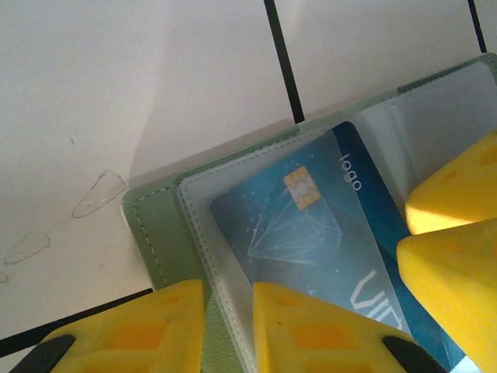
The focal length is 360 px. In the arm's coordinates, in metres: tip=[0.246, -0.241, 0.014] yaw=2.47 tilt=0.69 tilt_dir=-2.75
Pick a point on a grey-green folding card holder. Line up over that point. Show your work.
Grey-green folding card holder: at (166, 213)
Spot straight below the gripper: (224, 298)
Offset right in the image ≈ -0.015 m
Offset up in the image ≈ 0.022 m
Image right, in the arm's axes = (cos(yaw), sin(yaw)) = (cos(2.47), sin(2.47)) = (-0.783, 0.622)
Image up, in the arm's axes = (-sin(yaw), cos(yaw)) = (-0.622, -0.783)
Move = offset right × image right + offset up × image up = -0.015 × (-0.783, 0.622) + 0.022 × (-0.622, -0.783) = (-0.002, -0.027) m
Target = tip + move = (0.246, -0.241) + (-0.002, -0.027) = (0.244, -0.268) m
Length of the move = √((-0.002)² + (-0.027)²) = 0.027 m
Lined up before the move (within 0.02 m)? 0.027 ≥ 0.02, so no
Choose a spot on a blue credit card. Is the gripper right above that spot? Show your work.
Blue credit card: at (314, 225)
Spot straight below the gripper: (224, 298)
Offset right in the image ≈ 0.027 m
Offset up in the image ≈ 0.019 m
Image right, in the arm's axes = (cos(yaw), sin(yaw)) = (cos(2.47), sin(2.47)) = (-0.783, 0.622)
Image up, in the arm's axes = (-sin(yaw), cos(yaw)) = (-0.622, -0.783)
Move = offset right × image right + offset up × image up = 0.027 × (-0.783, 0.622) + 0.019 × (-0.622, -0.783) = (-0.033, 0.002) m
Target = tip + move = (0.246, -0.241) + (-0.033, 0.002) = (0.213, -0.239) m
Length of the move = √((-0.033)² + 0.002²) = 0.033 m
Lined up (within 0.02 m)? 0.033 ≥ 0.02, so no
